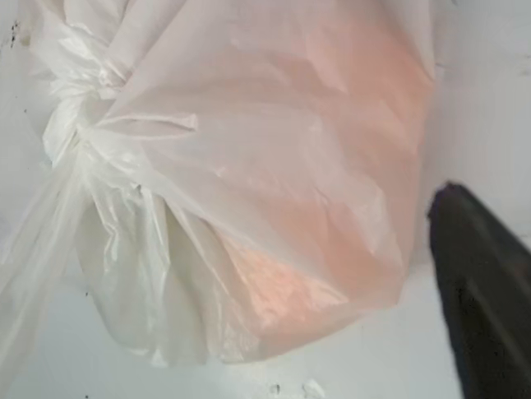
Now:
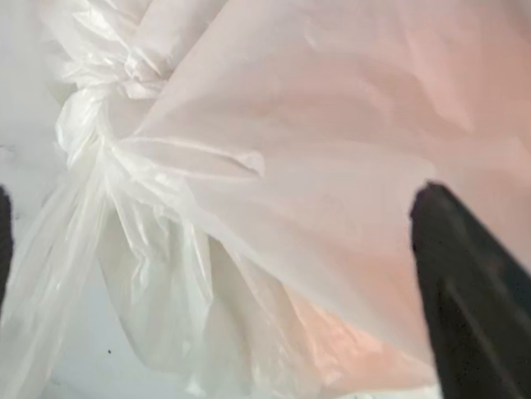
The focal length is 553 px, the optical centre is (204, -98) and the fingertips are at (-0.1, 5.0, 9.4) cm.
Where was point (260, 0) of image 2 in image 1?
[197, 15]
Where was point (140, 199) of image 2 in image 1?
[111, 183]
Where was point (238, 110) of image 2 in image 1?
[181, 92]
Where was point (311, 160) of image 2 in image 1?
[232, 115]
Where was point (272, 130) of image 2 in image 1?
[205, 101]
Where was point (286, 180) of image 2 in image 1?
[216, 137]
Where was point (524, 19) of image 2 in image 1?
[394, 24]
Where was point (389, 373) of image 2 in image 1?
[308, 306]
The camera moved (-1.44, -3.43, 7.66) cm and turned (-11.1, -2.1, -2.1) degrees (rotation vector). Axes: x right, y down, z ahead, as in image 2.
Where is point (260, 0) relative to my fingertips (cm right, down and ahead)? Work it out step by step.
Match in image 1: (197, 15)
Lens distortion: small
Corrected for the turn = (197, 15) rotated by (11.1, 2.1, 2.1) degrees = (215, -94)
Disparity in y = -94 − 0 = -94 px
Pixels from centre = -94 − (-98) = 4 px
Depth = (focal length × move down − pixels from centre × move ahead) / disparity = (553 × (-3.43) − 4 × 7.66) / (-94) = (-1896.79 − 30.64) / (-94) = -1927.43 / (-94) = 20.5 cm
Right of the camera ≈ 2.1 cm
Down from the camera ≈ 3.4 cm
Offset = (right, down, depth) − fingertips = (2.1, 3.4, 20.5) − (-0.1, 5.0, 9.4) = (2.2, -1.6, 11.1) cm
Between the fingers? no
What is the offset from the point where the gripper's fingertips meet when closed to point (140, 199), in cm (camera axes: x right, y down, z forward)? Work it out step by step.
Match in image 1: (111, 183)
Lens distortion: small
Corrected for the turn = (111, 183) rotated by (11.1, 2.1, 2.1) degrees = (130, 55)
Disparity in y = 55 − 199 = -144 px
Pixels from centre = 55 − (-98) = 153 px
Depth = (focal length × move down − pixels from centre × move ahead) / disparity = (553 × (-3.43) − 153 × 7.66) / (-144) = (-1896.79 − 1171.98) / (-144) = -3068.77 / (-144) = 21.3 cm
Right of the camera ≈ -2.4 cm
Down from the camera ≈ 10.7 cm
Offset = (right, down, depth) − fingertips = (-2.4, 10.7, 21.3) − (-0.1, 5.0, 9.4) = (-2.3, 5.7, 11.9) cm
Between the fingers? no
